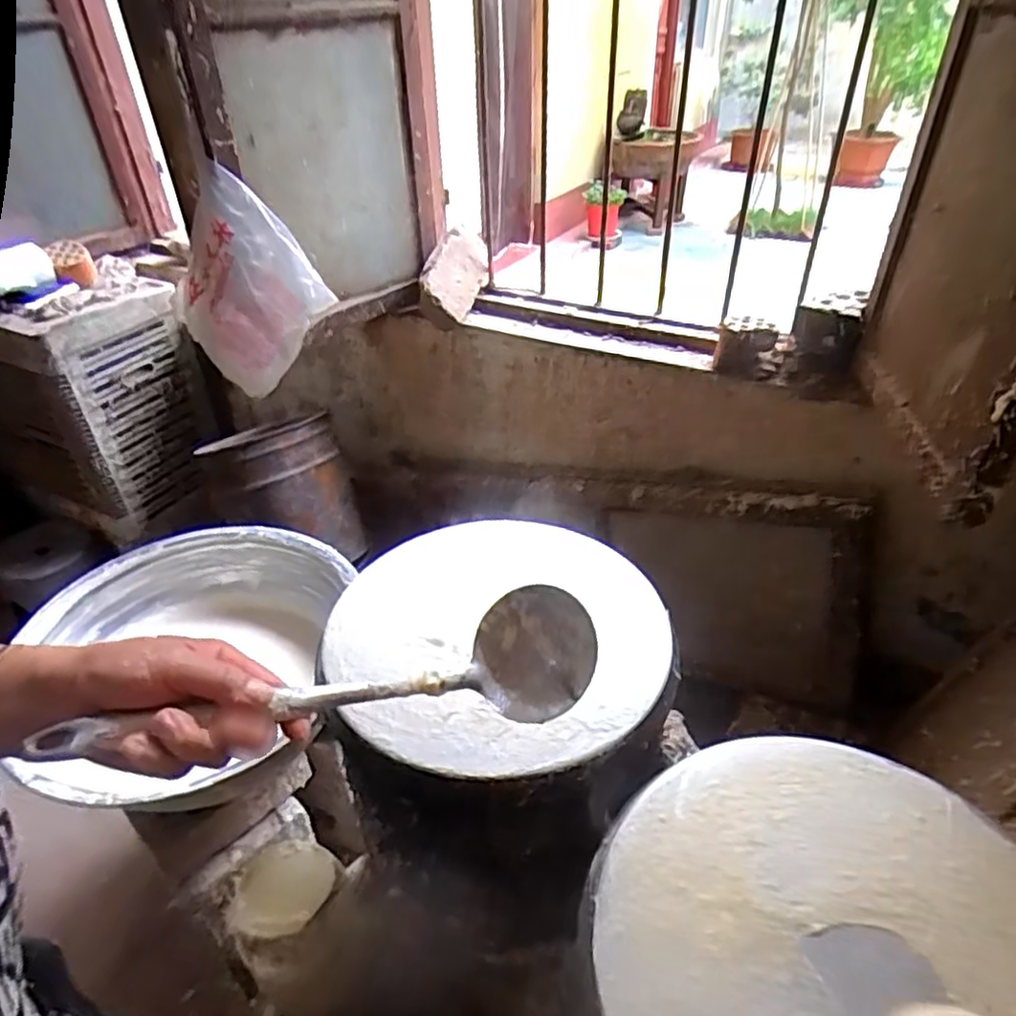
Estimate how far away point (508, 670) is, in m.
0.390
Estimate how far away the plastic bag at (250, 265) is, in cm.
127.7
